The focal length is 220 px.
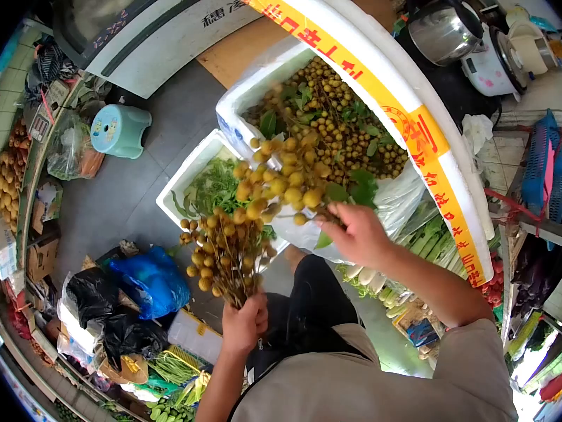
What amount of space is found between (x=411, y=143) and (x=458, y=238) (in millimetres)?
157

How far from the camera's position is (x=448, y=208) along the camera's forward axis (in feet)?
0.68

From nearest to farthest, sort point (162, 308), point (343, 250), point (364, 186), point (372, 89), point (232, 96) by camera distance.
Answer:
point (372, 89) → point (343, 250) → point (364, 186) → point (232, 96) → point (162, 308)

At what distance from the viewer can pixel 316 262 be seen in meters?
0.74

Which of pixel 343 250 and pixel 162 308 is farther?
pixel 162 308

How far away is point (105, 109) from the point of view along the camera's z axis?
0.83 metres

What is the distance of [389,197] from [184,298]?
4.285 feet

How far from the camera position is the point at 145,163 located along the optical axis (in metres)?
1.16

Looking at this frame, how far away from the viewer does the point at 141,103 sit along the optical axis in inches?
40.19

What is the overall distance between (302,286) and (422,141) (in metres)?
0.61

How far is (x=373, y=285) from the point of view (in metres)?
1.00

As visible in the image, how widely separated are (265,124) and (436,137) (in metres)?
0.55

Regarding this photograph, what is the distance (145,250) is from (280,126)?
1231 millimetres

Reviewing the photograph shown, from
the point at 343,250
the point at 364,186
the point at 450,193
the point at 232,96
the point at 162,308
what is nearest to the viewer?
the point at 450,193

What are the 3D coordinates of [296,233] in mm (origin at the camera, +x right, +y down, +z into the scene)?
(42, 63, 598)

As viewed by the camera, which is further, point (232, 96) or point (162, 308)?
point (162, 308)

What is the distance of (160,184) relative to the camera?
1.19 metres

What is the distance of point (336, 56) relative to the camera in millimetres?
164

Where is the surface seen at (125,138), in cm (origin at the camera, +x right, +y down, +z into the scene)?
(-86.7, -39.7, 92.4)

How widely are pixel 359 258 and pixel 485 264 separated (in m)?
0.22

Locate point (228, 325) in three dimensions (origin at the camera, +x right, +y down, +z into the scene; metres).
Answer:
(-0.093, 0.197, 0.329)

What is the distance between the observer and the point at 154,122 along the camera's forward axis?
109.4cm
